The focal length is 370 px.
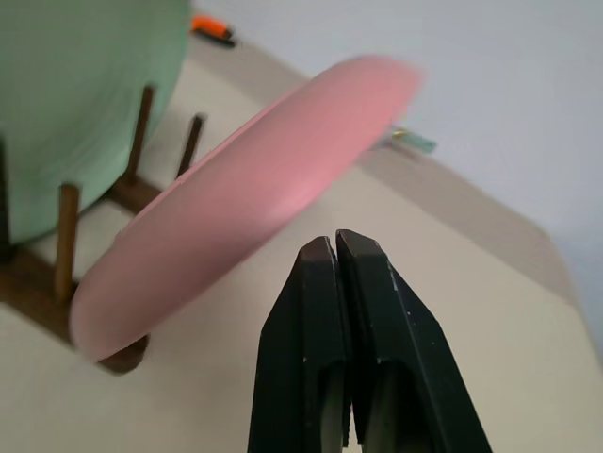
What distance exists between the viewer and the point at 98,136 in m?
0.234

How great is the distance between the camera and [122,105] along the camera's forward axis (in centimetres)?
23.8

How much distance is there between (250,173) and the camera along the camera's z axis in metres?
0.090

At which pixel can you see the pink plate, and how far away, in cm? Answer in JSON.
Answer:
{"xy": [236, 198], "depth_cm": 8.8}

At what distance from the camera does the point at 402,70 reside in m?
0.115

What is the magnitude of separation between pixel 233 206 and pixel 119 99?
19.1cm

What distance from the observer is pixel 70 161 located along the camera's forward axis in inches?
8.86

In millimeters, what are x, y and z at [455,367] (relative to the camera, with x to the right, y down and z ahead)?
(26, 23, 60)

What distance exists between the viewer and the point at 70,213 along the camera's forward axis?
0.525ft

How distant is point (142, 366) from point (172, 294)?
12.8 centimetres

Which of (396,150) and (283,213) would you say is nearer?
(283,213)

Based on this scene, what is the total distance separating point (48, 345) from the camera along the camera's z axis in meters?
0.190

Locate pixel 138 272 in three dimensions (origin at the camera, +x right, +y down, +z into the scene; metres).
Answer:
(-0.040, 0.012, 0.095)

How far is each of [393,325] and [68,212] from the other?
15.2 cm

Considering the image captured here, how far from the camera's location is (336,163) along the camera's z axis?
9.3 centimetres

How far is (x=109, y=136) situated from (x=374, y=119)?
0.204 m

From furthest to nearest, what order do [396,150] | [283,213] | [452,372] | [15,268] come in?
1. [396,150]
2. [15,268]
3. [283,213]
4. [452,372]

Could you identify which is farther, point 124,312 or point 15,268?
point 15,268
